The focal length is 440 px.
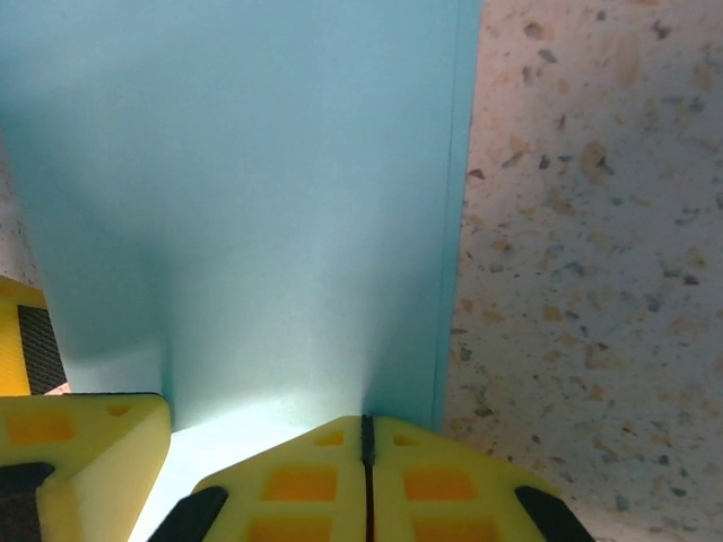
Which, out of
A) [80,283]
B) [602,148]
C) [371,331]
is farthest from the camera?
[80,283]

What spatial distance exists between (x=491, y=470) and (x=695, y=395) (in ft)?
0.103

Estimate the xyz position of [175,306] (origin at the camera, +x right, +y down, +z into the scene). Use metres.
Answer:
(-0.043, 0.007, 0.101)

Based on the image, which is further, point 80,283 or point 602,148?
point 80,283

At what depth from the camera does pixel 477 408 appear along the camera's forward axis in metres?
0.081

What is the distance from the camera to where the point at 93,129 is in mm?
95

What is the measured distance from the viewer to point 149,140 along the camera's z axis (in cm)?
9.0

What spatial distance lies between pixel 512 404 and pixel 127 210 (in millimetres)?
90

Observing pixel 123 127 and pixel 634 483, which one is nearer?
pixel 634 483

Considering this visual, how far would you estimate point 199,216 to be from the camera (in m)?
0.091

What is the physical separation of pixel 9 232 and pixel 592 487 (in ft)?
0.560

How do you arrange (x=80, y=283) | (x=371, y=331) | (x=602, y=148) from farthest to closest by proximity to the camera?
(x=80, y=283) → (x=371, y=331) → (x=602, y=148)

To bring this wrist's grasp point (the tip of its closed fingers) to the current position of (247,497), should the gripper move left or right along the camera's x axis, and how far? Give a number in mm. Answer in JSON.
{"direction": "left", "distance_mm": 17}

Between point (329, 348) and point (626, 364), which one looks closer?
point (626, 364)

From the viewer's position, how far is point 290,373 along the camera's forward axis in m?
0.095

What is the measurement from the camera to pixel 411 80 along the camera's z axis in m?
0.068

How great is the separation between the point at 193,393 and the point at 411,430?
0.184 feet

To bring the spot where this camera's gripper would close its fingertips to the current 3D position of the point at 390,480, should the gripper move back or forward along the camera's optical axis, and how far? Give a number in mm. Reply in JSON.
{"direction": "back", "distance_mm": 28}

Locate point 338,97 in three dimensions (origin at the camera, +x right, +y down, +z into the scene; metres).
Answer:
(-0.004, -0.029, 0.073)

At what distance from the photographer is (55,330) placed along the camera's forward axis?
0.395 ft

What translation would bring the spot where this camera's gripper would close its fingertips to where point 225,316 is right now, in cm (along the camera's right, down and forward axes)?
(-3.1, -2.6, 0.3)

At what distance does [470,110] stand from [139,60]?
0.214 feet

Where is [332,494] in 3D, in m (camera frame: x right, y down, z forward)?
(-0.004, 0.031, 0.063)

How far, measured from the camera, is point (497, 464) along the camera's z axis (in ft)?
0.226

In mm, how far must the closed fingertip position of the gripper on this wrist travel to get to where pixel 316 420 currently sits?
12

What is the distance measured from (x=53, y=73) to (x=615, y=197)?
11.4 cm

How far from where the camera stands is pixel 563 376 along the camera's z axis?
2.83 inches
